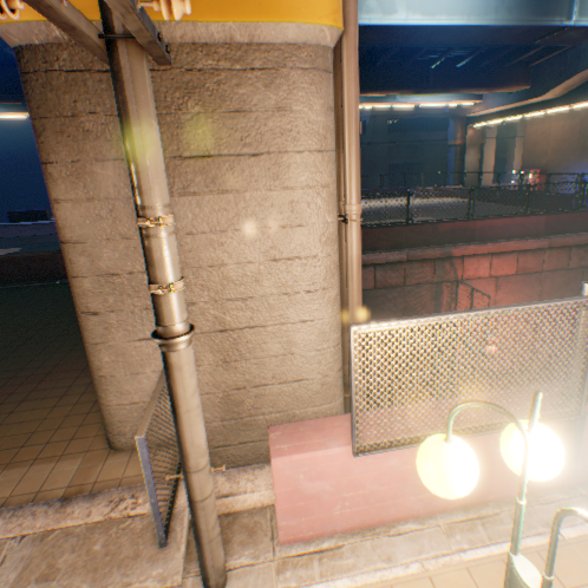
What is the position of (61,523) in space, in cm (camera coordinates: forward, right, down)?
(389, -223, 221)

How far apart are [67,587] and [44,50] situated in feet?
15.5

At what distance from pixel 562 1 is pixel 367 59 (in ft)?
36.6

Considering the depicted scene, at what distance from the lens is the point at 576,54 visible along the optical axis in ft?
66.1

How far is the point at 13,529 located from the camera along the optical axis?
3.88m

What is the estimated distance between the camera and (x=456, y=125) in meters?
34.1

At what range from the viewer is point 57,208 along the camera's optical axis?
3981 millimetres

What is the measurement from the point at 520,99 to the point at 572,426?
2903 cm

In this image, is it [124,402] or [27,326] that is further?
[27,326]

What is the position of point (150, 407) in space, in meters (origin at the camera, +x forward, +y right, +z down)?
(3.51, -1.27, 1.01)

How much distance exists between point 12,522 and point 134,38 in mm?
4499

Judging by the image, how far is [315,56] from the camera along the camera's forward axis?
376 cm

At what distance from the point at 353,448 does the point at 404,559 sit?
125cm

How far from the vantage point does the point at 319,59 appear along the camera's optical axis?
12.4 feet

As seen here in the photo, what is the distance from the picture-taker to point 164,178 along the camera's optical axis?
2.33 meters

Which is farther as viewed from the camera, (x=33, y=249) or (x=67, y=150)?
(x=33, y=249)

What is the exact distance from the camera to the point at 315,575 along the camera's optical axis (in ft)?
11.2

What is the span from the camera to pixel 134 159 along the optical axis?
2.22 meters

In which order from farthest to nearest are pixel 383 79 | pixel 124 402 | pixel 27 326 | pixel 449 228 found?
pixel 383 79, pixel 449 228, pixel 27 326, pixel 124 402

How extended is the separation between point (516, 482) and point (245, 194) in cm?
412

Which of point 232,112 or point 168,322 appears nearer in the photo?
point 168,322

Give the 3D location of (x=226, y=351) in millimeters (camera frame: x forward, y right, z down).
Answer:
(4619, -799, 674)

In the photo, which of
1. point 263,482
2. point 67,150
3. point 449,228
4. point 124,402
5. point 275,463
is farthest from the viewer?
point 449,228
